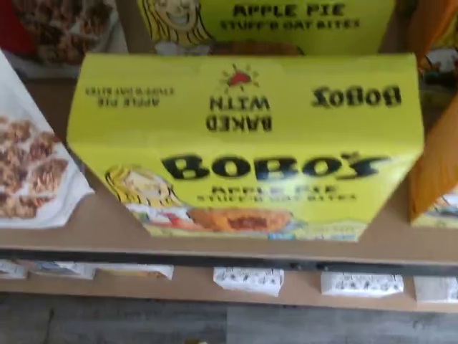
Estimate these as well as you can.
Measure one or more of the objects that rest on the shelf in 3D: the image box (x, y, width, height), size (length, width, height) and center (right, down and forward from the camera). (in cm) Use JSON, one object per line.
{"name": "yellow green snack box", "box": [68, 54, 355, 187], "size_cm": [15.0, 6.0, 15.3], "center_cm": [1.3, 0.0, 26.0]}

